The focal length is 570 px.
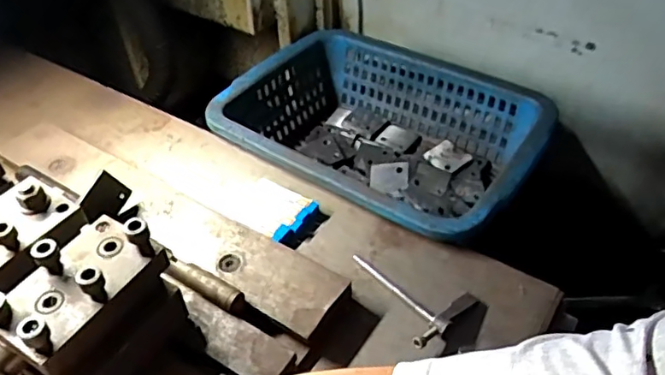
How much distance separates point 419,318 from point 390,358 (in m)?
0.039

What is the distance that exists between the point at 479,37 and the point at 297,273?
1.731ft

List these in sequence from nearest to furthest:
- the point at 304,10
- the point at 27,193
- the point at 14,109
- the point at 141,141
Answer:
the point at 27,193
the point at 141,141
the point at 14,109
the point at 304,10

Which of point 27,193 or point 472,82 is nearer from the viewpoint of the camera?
point 27,193

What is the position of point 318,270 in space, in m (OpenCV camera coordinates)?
(-0.012, 0.068, 0.468)

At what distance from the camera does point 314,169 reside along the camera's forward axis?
1.813ft

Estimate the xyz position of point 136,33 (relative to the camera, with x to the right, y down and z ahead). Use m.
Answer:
(-0.304, -0.238, 0.886)

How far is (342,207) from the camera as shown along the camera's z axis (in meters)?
0.548

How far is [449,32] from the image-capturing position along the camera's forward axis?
2.800ft

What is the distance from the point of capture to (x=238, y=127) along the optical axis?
0.600 m

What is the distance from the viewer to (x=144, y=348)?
1.300 ft

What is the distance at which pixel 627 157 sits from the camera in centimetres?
78.6

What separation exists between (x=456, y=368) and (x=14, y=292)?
27.0cm

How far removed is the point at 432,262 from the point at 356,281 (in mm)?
70

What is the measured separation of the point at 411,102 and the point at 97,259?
469 mm

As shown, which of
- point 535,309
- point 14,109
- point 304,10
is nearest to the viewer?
point 535,309

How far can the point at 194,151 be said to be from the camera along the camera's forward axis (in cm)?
62.1

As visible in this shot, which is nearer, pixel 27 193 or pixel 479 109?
pixel 27 193

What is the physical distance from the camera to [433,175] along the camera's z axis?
0.664m

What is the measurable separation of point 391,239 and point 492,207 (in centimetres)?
9.6

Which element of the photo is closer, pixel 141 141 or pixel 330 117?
pixel 141 141

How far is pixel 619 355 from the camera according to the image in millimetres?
235

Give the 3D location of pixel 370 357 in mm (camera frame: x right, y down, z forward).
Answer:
(29, 131, 442)
